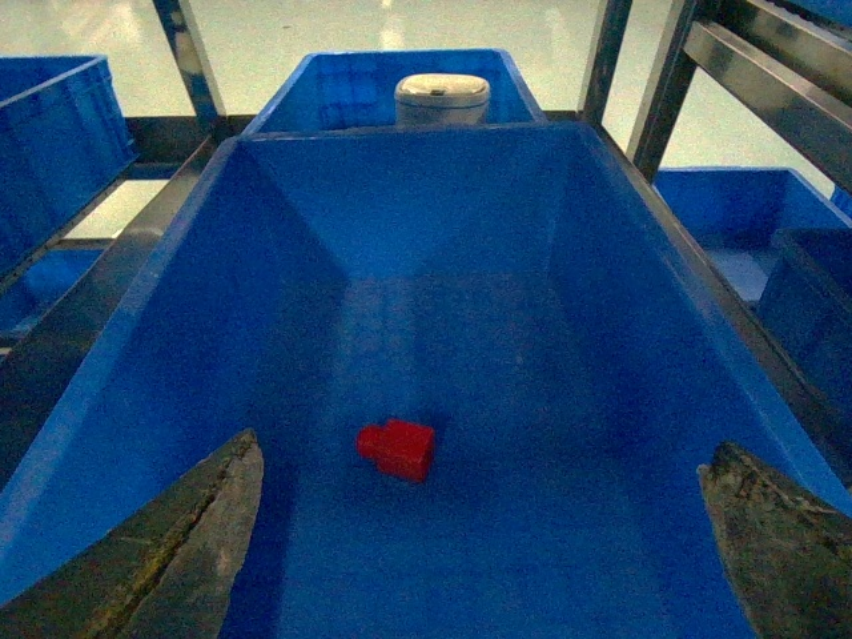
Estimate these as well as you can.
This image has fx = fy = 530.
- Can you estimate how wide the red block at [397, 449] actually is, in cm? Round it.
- 6 centimetres.
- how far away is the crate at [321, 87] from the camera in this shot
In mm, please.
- 890 millimetres.
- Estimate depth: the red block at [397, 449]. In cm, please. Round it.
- 40 centimetres.
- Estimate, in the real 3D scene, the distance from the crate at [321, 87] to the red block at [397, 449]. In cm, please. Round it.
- 72 centimetres.
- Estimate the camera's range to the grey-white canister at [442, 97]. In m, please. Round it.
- 0.73 metres.
